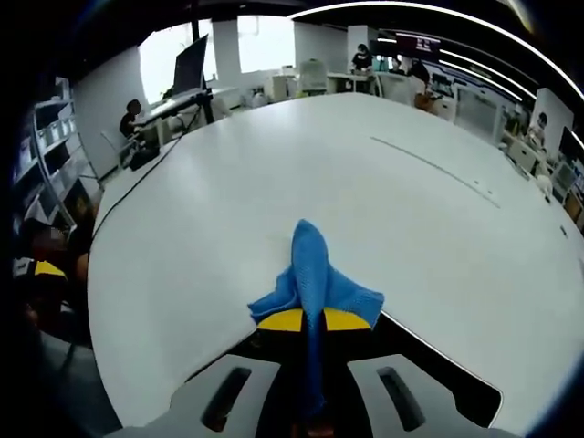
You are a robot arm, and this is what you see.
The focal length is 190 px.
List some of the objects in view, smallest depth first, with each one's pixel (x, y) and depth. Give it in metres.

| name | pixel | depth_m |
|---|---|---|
| white office chair | [392, 87] | 1.449 |
| white office chair | [313, 73] | 2.697 |
| white desk | [332, 77] | 2.737 |

